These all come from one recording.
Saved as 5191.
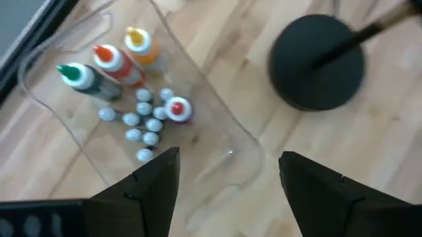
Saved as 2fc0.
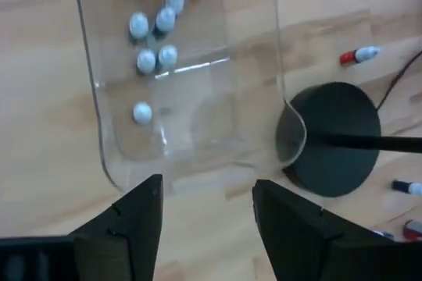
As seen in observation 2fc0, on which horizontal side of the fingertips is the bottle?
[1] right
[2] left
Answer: 1
